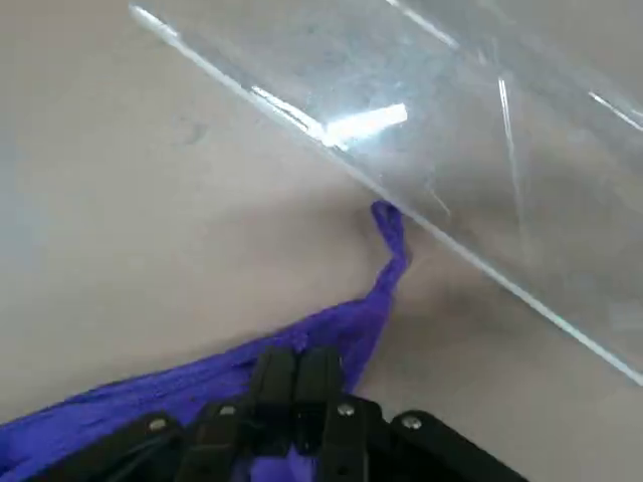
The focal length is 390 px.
1. What distance is the point at 291,294 from the camera at? Reply in plain English.
20 cm or so.
2. Tell me the distance between the camera and the point at 431,409. Reply in plain English.
The point at 431,409 sits about 20 cm away.
3. Along the viewing direction, how far away is the point at 554,391? Reply in plain English.
Approximately 19 cm.
4. Depth reading at the point at 359,38? Reply in plain English.
Roughly 17 cm from the viewpoint.
5. Report the depth value at the point at 517,290. Reply in plain English.
I'd say 19 cm.
6. between the point at 309,46 and the point at 109,297 which is further from camera
Reply in plain English.
The point at 109,297, by depth.
